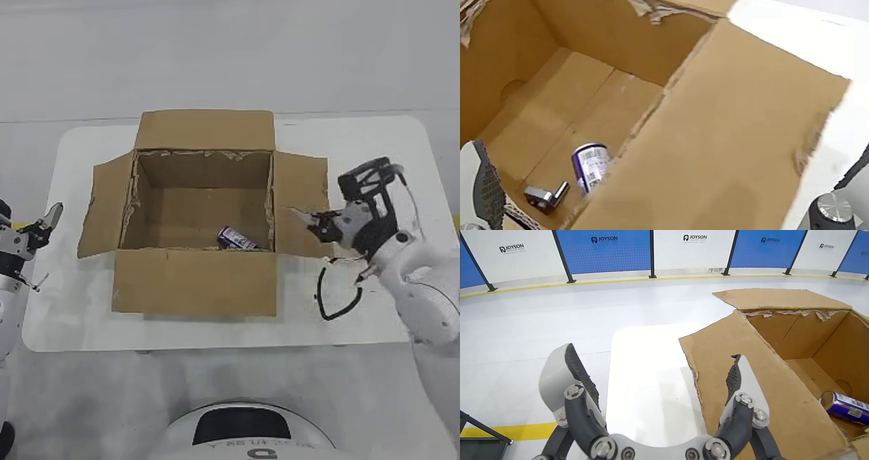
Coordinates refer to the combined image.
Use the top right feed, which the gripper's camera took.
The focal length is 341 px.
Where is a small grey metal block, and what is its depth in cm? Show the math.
Position in the image: (545, 197)
Edges: (527, 202), (564, 196)
Apparent size = √((564 - 527)² + (202 - 196)²) = 37 px
True size ≈ 4.4 cm
Depth = focal length × true size / apparent size = 341 × 4.4 / 37 = 40.6 cm
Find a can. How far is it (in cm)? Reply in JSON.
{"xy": [590, 167], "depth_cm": 36.8}
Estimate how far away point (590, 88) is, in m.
0.486
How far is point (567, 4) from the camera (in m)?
0.417
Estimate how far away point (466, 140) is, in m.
0.467
